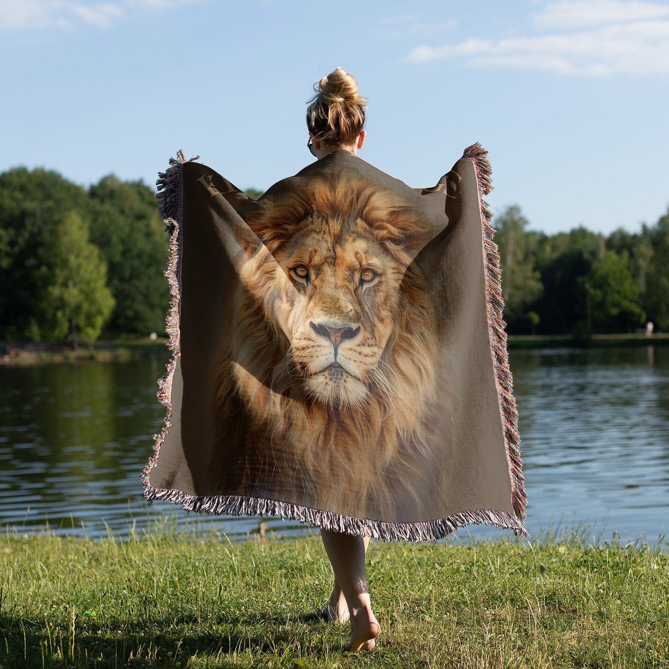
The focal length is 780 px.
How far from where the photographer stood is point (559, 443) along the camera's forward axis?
16.1 metres

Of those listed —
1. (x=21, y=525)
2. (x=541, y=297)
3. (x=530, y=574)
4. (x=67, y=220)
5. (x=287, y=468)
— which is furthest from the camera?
(x=541, y=297)

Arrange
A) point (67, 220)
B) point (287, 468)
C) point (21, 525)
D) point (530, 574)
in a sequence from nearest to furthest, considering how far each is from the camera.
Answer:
point (287, 468) → point (530, 574) → point (21, 525) → point (67, 220)

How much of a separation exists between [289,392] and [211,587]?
1.33m

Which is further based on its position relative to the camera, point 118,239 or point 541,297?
point 541,297

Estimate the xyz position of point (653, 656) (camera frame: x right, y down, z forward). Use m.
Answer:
(1.15, 1.16, 2.82)

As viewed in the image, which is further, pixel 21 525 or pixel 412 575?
pixel 21 525

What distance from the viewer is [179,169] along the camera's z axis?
3566mm

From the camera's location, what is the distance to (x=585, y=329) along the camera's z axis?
66688 mm

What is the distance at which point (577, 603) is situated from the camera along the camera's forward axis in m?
3.49

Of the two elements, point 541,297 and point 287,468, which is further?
point 541,297

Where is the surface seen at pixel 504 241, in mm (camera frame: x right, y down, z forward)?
(15724, -8589, 72312)

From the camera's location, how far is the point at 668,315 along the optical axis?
63.6 m

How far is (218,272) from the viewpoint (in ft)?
11.2

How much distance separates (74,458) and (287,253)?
13.3 m

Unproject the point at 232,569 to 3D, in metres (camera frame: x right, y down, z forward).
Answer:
(-0.58, 1.34, 4.47)

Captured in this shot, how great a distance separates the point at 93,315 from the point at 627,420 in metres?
45.8

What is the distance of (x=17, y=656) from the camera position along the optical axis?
3018 millimetres

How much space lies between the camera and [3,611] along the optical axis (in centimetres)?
365

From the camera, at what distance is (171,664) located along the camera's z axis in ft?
9.50

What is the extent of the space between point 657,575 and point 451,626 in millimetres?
1536

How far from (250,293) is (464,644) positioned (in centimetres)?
162

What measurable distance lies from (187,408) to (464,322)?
1267mm
